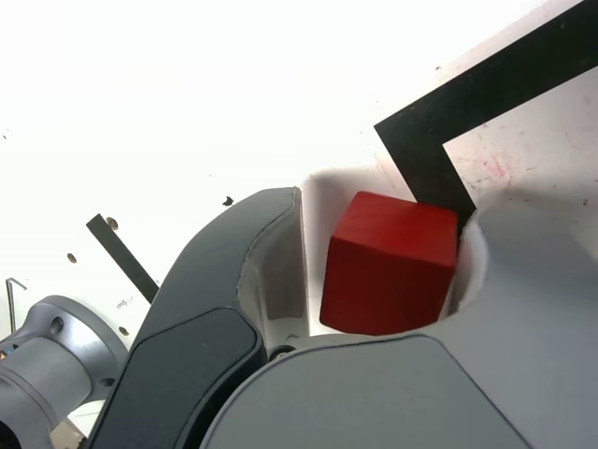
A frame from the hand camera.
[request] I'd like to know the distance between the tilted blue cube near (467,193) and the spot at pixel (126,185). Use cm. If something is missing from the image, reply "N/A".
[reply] N/A
[request] Could you estimate how far the spot at pixel (212,36) is from the camera in cm?
[reply] ~14.5 cm
[request] Find a thin black strip and give the pixel. If something is missing from the image, reply "N/A".
[reply] (122,253)
[request] Depth-wise, which is further back, the spot at pixel (99,296) or the red cube? If something is missing from the image, reply "N/A".
[reply] the spot at pixel (99,296)
